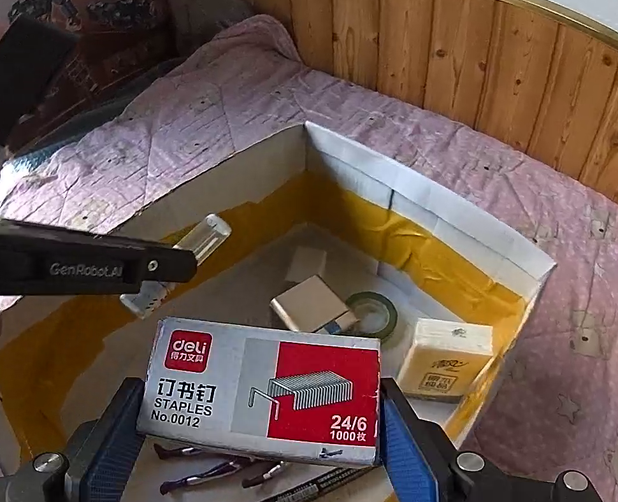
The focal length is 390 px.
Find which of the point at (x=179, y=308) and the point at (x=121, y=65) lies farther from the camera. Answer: The point at (x=121, y=65) is further away.
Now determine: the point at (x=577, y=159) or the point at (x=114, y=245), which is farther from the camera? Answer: The point at (x=577, y=159), I'd say.
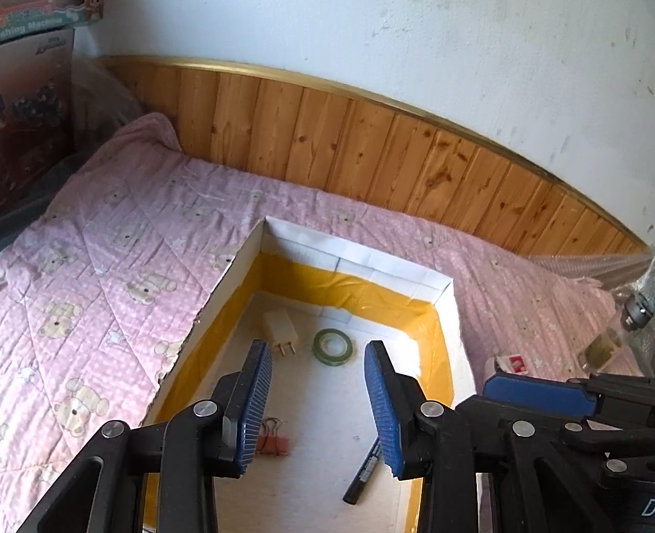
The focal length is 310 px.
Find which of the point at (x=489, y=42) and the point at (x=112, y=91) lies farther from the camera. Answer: The point at (x=112, y=91) is further away.
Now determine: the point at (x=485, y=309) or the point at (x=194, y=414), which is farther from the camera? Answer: The point at (x=485, y=309), I'd say.
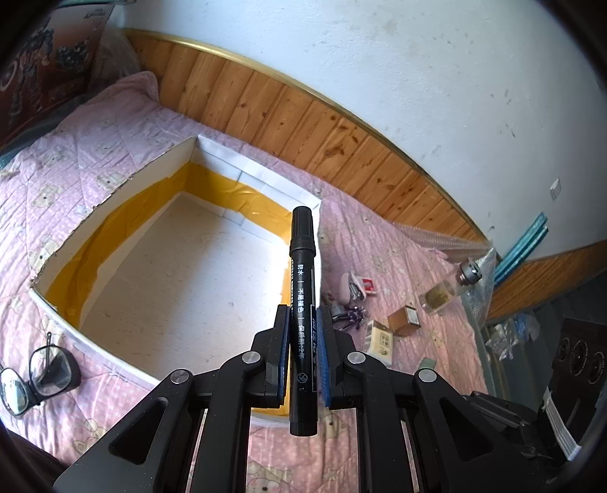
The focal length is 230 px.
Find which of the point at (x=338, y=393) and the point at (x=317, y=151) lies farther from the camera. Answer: The point at (x=317, y=151) is further away.
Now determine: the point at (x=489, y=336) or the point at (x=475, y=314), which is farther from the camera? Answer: The point at (x=489, y=336), I'd say.
